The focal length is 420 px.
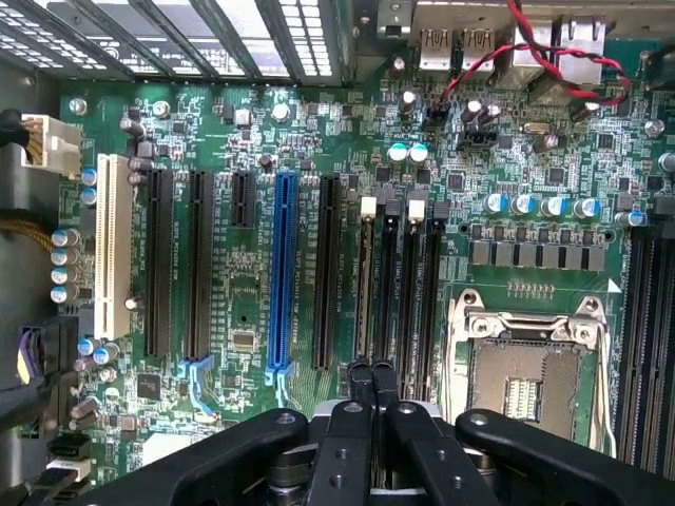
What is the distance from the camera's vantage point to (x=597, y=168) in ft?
0.619

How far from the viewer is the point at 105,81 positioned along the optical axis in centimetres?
20.0

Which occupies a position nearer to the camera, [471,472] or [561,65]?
[471,472]

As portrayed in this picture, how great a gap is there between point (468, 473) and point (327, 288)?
11.9 cm

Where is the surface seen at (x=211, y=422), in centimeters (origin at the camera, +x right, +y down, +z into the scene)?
(-6.2, 8.2, 20.6)

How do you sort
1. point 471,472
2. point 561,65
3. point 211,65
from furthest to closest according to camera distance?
point 211,65 → point 561,65 → point 471,472

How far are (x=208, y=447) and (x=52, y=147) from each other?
162mm

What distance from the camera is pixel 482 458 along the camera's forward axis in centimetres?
9.7

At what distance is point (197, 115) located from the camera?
0.651 feet

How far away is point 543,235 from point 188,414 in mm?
193

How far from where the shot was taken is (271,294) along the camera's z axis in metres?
0.192

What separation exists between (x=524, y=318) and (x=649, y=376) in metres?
0.063

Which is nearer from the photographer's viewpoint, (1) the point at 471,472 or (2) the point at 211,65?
(1) the point at 471,472

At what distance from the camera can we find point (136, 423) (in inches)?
8.21

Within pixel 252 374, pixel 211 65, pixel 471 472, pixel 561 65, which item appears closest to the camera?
pixel 471 472

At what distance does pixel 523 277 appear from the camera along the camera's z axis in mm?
193

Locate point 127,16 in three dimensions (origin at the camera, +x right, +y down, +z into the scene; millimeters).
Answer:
(-72, -83, 140)

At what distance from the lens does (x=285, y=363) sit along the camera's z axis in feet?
0.631

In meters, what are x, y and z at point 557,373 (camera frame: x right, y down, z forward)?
(0.103, 0.054, 0.192)

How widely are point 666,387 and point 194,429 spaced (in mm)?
226

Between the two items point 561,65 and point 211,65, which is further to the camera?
point 211,65

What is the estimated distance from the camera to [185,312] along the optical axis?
0.661 ft

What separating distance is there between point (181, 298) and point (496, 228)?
0.154 metres
